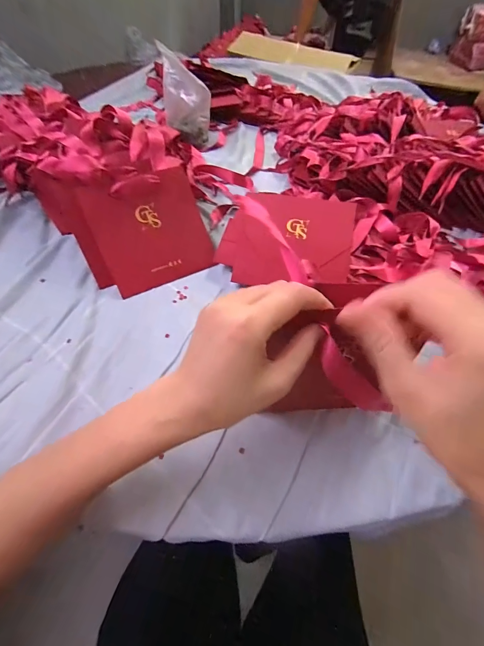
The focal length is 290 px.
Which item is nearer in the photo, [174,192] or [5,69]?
[174,192]

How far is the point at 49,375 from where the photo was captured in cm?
30.2

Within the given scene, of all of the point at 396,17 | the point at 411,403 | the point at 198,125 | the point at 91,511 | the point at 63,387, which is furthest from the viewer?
the point at 396,17

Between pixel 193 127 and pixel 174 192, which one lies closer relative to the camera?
pixel 174 192

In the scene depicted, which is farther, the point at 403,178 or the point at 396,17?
the point at 396,17

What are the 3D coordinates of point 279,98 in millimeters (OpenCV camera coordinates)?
(95, -565, 740)

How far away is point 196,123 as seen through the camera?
609mm

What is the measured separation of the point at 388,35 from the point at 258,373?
276.1cm

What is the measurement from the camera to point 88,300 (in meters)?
0.36

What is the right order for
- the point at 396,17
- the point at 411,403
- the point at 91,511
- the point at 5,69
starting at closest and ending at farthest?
the point at 411,403
the point at 91,511
the point at 5,69
the point at 396,17

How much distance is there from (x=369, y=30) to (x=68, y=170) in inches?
103.03

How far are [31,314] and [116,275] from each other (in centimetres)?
10.6

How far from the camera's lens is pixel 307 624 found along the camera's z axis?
42.4 centimetres

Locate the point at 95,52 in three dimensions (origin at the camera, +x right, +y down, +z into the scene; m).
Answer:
(-0.574, -1.062, 1.152)

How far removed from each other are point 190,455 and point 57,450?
10.9 centimetres

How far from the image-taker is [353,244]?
432 millimetres

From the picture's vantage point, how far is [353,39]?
6.628 feet

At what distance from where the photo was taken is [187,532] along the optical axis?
235 mm

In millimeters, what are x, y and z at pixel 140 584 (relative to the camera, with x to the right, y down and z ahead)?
(-148, 381, 427)

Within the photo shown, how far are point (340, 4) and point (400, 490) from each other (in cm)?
280.8

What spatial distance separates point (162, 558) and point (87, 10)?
5.506 feet

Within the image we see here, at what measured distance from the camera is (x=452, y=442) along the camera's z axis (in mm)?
145

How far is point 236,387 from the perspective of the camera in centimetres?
17.2
